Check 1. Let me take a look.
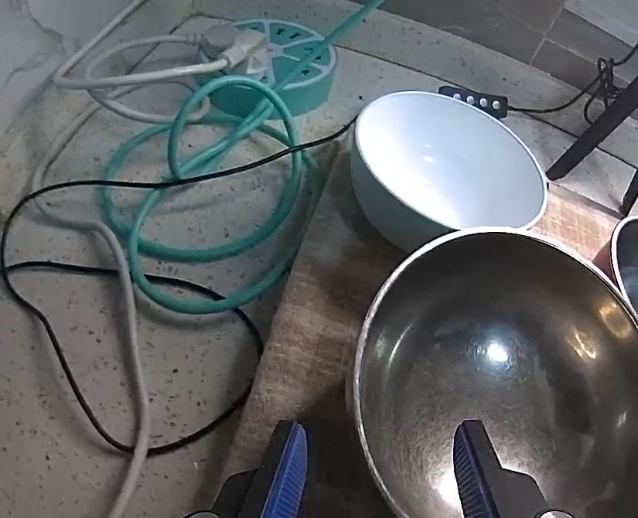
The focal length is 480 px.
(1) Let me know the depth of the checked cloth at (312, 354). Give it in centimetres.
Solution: 22.6cm
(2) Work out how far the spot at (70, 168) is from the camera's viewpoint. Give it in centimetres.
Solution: 31.1cm
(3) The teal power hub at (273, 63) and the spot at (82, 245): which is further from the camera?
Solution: The teal power hub at (273, 63)
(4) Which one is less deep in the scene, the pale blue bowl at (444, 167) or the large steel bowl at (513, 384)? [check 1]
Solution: The large steel bowl
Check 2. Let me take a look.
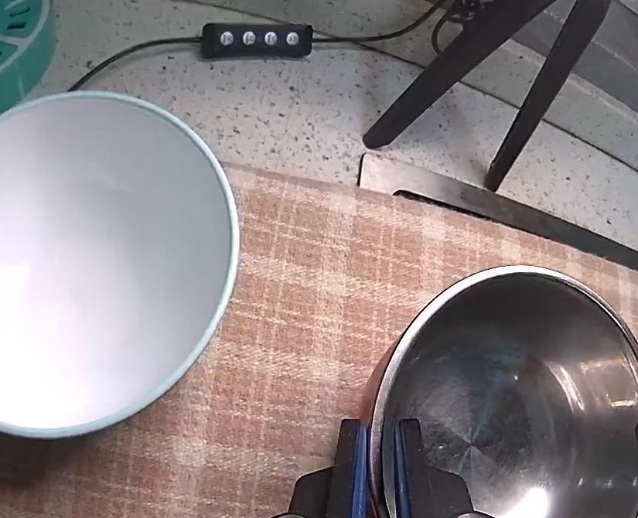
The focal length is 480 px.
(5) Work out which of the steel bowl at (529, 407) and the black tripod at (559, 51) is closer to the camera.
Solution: The steel bowl
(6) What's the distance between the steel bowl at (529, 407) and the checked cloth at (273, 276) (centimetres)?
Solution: 11.4cm
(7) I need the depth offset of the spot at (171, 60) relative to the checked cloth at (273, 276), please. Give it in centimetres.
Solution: 6.9cm
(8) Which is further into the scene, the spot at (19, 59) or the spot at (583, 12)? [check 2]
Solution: The spot at (19, 59)
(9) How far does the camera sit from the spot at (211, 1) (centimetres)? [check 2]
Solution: 28.9cm
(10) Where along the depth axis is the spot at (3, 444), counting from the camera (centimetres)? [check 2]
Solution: 14.1cm
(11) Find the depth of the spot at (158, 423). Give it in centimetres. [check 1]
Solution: 22.8cm
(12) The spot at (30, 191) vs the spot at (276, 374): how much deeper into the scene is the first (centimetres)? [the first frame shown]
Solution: 7.4cm
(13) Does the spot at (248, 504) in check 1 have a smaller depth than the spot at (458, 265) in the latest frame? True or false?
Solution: True
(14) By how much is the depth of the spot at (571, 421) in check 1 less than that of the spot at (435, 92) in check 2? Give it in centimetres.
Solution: 5.8cm
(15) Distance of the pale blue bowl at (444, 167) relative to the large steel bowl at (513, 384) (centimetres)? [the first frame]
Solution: 13.9cm
